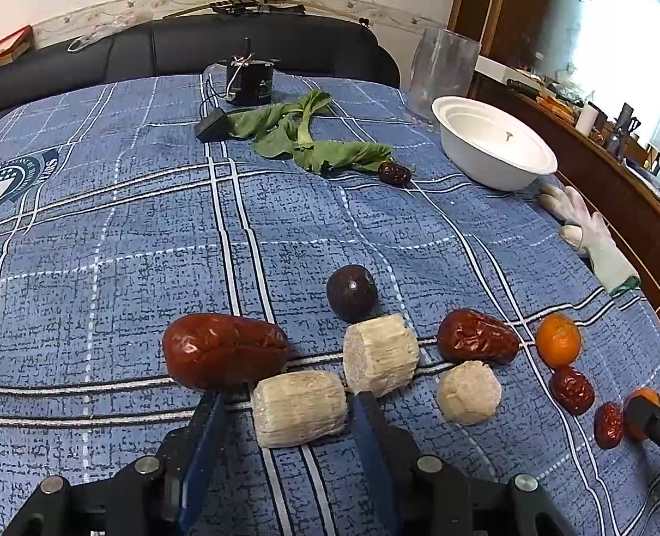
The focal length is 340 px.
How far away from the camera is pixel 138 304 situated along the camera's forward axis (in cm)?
13.8

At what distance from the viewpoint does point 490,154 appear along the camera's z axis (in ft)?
0.90

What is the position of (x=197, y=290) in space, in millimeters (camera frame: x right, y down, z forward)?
(-63, 10, 152)

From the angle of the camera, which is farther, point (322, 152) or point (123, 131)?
point (123, 131)

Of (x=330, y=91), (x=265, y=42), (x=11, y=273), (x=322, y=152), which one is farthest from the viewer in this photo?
(x=265, y=42)

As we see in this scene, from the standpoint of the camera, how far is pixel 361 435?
0.10m

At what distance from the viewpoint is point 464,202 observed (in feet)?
0.89

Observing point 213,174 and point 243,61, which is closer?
point 213,174

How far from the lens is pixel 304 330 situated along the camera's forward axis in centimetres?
14.9

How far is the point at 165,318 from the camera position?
137 mm

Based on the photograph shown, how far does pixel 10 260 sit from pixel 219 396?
17.1cm

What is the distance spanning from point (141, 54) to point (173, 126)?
37.39 inches

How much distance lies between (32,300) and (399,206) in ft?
0.79

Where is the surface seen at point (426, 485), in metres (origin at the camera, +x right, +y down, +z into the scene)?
(0.025, 0.050, 0.065)

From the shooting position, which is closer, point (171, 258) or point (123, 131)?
point (171, 258)

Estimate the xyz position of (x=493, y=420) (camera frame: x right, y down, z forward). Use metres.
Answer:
(0.079, 0.068, 0.133)

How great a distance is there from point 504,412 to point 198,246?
0.18 meters

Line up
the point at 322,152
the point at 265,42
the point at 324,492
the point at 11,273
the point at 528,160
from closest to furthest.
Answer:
the point at 324,492, the point at 11,273, the point at 322,152, the point at 528,160, the point at 265,42

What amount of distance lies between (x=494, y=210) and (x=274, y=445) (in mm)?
264

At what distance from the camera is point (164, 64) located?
0.90m

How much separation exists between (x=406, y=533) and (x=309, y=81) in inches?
21.77

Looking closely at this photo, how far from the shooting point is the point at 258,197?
0.21 m

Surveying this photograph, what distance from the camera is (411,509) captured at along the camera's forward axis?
0.06 meters
